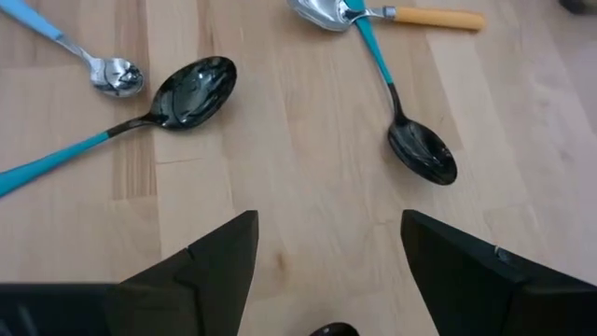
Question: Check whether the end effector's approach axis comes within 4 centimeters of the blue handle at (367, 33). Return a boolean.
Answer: false

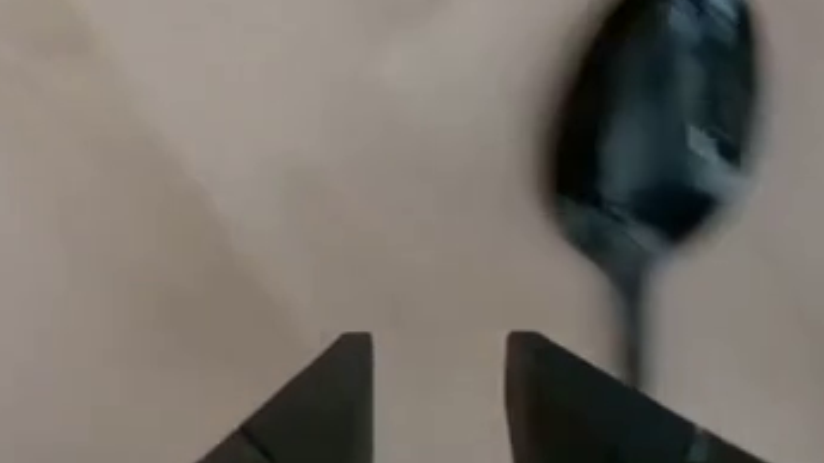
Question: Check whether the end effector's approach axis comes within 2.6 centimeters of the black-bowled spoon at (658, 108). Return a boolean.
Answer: false

